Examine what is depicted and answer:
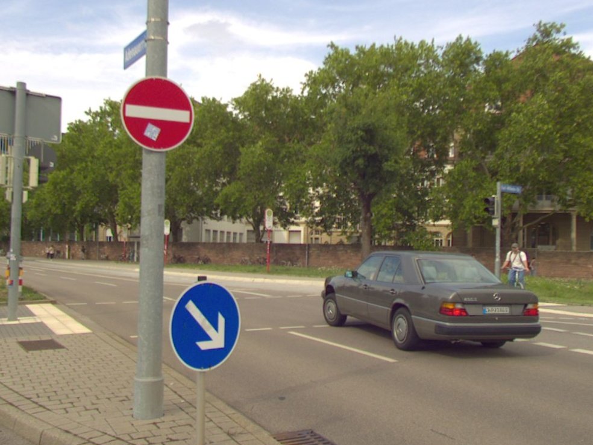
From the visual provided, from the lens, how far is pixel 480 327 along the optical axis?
746 centimetres

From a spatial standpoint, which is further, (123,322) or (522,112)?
(522,112)

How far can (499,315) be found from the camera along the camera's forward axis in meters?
7.58

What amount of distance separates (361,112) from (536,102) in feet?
55.9

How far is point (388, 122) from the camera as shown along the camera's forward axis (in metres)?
30.3

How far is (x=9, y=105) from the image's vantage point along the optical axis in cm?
1174

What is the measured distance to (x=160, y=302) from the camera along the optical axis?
15.7 metres

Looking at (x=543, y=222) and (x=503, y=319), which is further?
(x=543, y=222)

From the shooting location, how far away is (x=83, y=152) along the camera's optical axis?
212 ft

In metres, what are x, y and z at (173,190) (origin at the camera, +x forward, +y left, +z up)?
(55.45, 11.45, 2.86)

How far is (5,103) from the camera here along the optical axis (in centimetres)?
1169

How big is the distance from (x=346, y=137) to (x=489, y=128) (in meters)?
23.4

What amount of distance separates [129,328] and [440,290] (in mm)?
5642

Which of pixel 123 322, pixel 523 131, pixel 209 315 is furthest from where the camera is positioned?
pixel 523 131

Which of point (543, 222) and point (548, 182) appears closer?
point (548, 182)

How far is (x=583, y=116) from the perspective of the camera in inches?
1665

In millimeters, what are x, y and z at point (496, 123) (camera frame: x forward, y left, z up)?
(50214, -16346, 7819)

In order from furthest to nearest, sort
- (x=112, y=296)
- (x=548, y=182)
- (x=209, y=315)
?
(x=548, y=182)
(x=112, y=296)
(x=209, y=315)

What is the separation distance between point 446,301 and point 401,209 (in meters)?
41.7

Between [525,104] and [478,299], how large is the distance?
4479cm

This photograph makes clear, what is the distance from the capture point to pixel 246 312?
44.8 feet

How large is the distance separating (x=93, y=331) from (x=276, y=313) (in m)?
4.74

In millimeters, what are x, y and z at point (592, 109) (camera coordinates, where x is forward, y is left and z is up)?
(42260, -20213, 7493)
